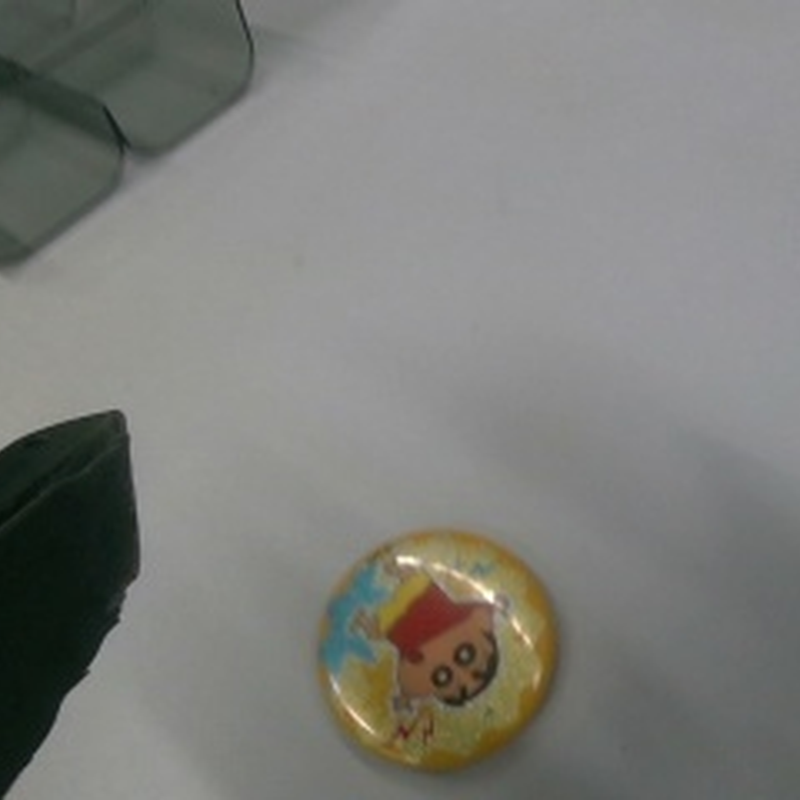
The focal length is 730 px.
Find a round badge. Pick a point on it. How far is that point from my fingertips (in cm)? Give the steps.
Where the fingertips would meet: at (469, 441), depth ≈ 11.2 cm
Round badge: at (441, 625), depth ≈ 13.6 cm
Forward = object depth - fingertip depth = 13.6 - 11.2 = 2.4 cm
Right of the fingertips ≈ -0.3 cm
Down from the fingertips ≈ 3.6 cm
Straight-line distance = sqrt(forward^2 + right^2 + down^2) = sqrt(2.4^2 + (-0.3)^2 + 3.6^2) = 4.3 cm
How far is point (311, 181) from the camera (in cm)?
22.8
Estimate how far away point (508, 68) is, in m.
0.25
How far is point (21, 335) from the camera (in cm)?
20.9
